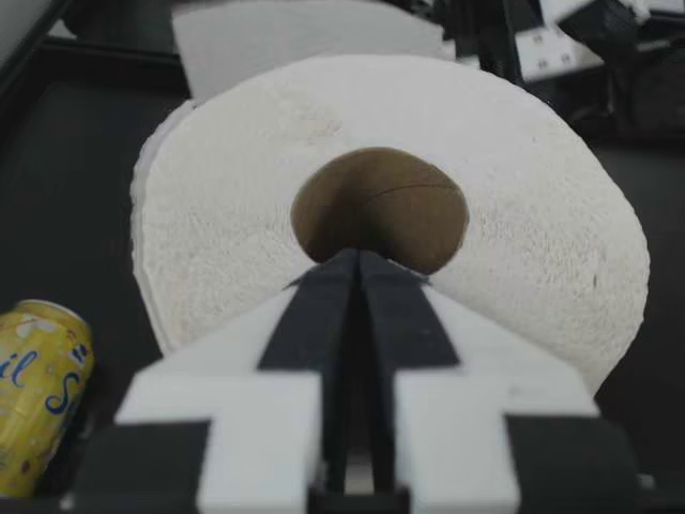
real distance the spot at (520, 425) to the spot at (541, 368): 1.0 cm
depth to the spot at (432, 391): 6.7 cm
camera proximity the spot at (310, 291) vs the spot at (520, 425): The spot at (520, 425)
